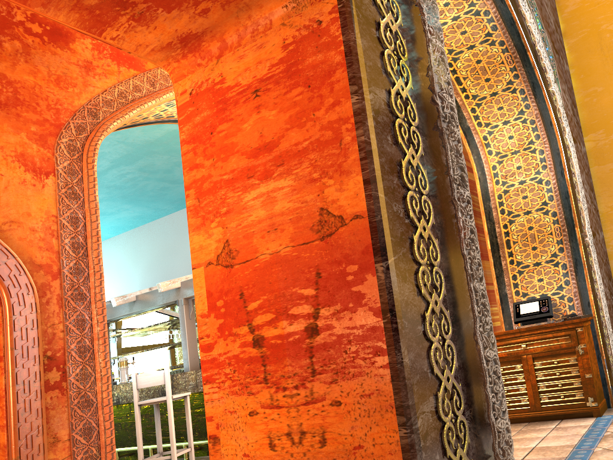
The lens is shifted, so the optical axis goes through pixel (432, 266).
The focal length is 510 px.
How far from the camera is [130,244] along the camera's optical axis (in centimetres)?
1081

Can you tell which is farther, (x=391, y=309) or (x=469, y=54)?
(x=469, y=54)

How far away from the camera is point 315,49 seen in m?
2.22

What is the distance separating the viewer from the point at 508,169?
638 cm

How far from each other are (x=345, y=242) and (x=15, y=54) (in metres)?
3.77

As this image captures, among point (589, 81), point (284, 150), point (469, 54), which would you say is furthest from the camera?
point (589, 81)

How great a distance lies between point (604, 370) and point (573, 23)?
18.4ft

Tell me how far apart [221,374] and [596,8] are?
8.06 metres

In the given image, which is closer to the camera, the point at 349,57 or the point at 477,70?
the point at 349,57

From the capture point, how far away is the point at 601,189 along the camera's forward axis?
25.7ft

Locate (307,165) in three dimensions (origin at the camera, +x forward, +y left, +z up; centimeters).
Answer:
(221, 54, 44)

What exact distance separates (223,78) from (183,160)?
1.52 feet

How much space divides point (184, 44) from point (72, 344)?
265 cm

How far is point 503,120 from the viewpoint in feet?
20.3

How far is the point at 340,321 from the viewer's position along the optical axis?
208 cm

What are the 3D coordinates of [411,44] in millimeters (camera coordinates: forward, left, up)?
(2654, 113, 1158)

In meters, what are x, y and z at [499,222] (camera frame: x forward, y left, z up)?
(6.41, -0.87, 0.55)

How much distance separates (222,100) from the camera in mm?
2476

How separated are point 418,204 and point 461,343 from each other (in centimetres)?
70

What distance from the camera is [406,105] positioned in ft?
8.04

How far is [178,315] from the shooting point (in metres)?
9.91

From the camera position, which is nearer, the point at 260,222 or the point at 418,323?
the point at 418,323

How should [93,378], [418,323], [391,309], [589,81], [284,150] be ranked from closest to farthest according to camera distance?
[391,309] < [418,323] < [284,150] < [93,378] < [589,81]
